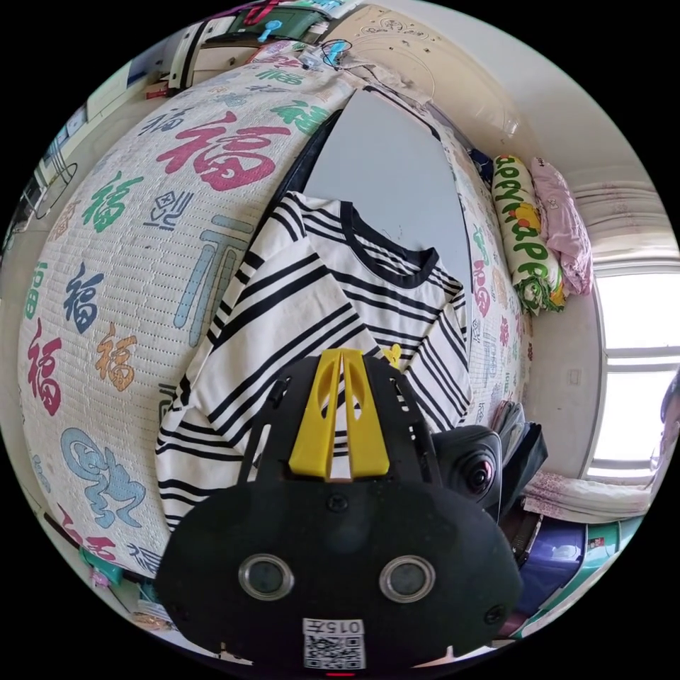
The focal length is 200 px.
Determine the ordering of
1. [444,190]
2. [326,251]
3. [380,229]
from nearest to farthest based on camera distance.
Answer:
[326,251] < [380,229] < [444,190]

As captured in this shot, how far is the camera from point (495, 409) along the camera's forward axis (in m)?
0.49

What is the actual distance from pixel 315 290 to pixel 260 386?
109 mm

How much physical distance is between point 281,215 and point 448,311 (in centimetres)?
28.6

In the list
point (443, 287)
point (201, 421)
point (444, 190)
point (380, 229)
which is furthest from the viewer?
point (444, 190)

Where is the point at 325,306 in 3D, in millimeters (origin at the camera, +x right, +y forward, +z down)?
(-18, 205, -41)

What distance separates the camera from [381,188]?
0.27m

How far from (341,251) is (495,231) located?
2.851ft

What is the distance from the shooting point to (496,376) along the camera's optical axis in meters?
0.49

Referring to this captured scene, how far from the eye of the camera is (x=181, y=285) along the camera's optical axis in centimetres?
14.7

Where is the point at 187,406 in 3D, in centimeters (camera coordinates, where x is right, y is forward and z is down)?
(-13.0, 13.1, 5.0)

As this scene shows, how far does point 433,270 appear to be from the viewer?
29.5 cm

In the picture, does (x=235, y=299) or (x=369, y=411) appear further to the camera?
(x=235, y=299)

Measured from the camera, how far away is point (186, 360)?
149 mm

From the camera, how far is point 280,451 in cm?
6.4

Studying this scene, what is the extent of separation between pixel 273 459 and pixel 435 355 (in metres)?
0.29

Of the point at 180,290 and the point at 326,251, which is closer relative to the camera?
the point at 180,290

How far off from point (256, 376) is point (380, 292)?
0.566 feet

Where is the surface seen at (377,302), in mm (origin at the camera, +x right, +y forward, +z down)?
(42, 240, -54)

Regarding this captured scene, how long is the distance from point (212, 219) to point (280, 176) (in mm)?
111

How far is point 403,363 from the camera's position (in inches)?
10.19

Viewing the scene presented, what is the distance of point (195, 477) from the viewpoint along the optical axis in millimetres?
140
